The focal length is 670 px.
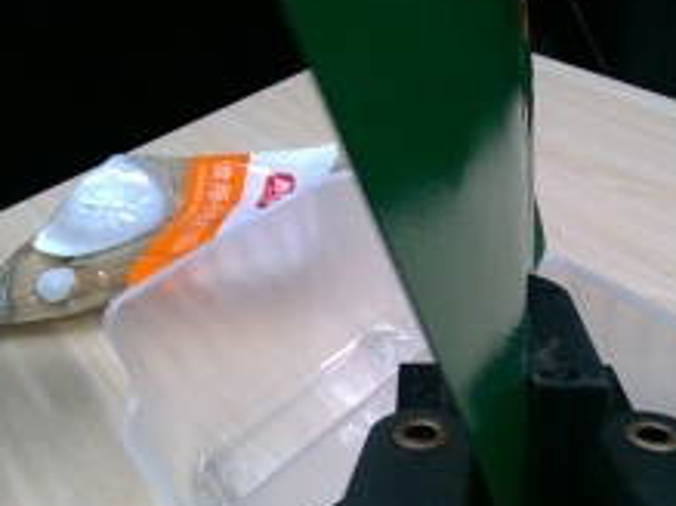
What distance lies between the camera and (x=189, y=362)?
0.291 m

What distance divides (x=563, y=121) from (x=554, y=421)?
1.415 feet

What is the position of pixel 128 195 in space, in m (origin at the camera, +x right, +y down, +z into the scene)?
(-0.130, -0.036, 0.448)

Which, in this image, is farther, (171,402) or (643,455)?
(171,402)

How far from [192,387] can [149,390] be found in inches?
0.80

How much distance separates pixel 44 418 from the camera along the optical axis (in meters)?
0.354

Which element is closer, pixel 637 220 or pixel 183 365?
pixel 183 365

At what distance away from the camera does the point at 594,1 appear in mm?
1357

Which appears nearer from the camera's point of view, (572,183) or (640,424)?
(640,424)

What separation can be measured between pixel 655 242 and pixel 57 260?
0.342 metres

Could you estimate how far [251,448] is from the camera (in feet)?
1.011

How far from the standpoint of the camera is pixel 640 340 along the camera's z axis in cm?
20.8

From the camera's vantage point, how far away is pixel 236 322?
0.979ft

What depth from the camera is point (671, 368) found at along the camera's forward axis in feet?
0.664

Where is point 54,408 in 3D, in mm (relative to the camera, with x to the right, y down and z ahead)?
(-141, 79, 357)

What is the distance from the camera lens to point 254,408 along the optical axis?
1.048 ft

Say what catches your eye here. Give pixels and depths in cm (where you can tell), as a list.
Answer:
- green packet (436,155)
- container (245,368): 30.9 cm

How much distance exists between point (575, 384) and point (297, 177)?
39.6 cm
